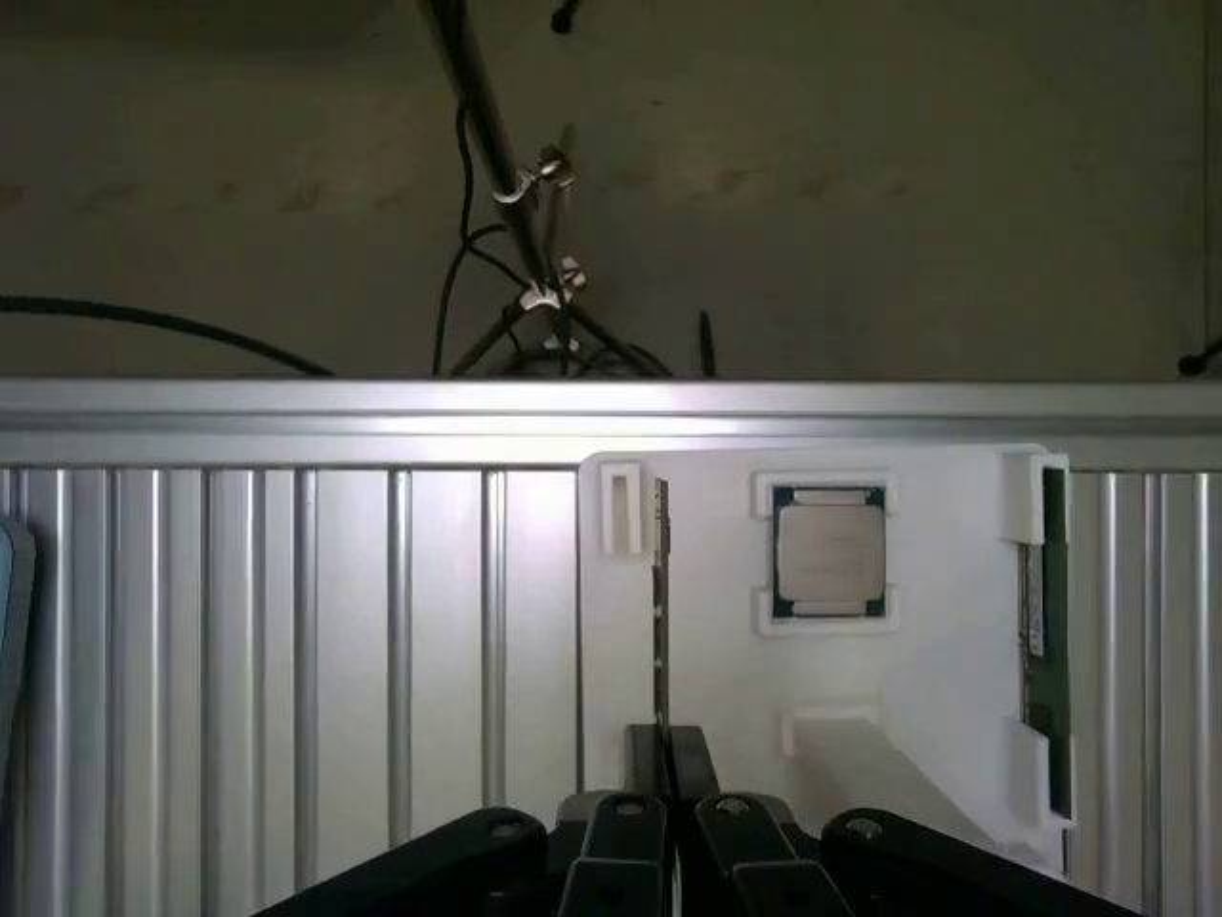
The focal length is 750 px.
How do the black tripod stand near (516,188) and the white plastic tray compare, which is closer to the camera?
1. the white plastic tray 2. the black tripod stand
1
